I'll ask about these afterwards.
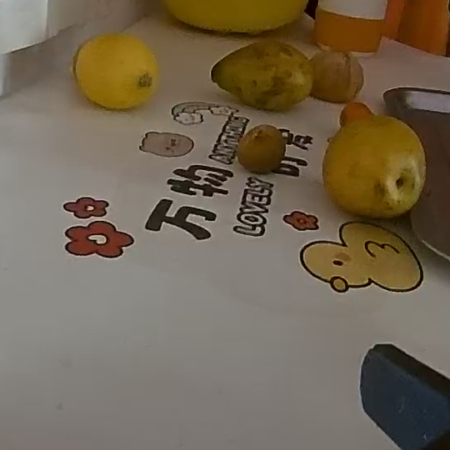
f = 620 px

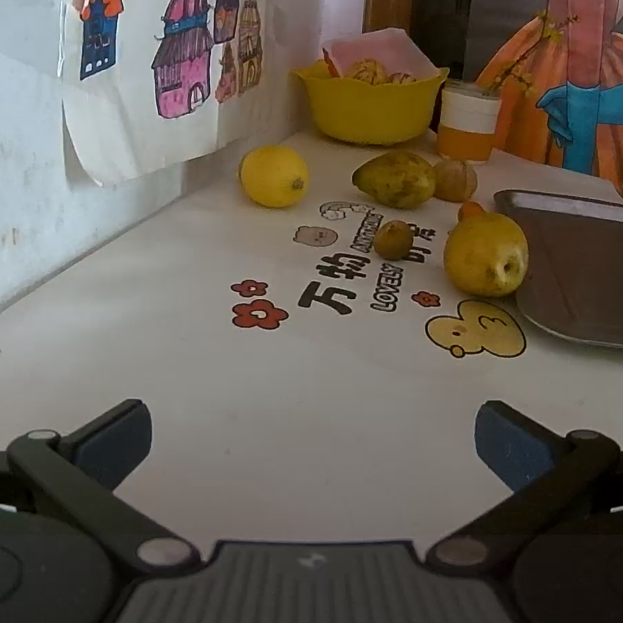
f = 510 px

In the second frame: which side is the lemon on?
right
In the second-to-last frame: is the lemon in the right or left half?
right
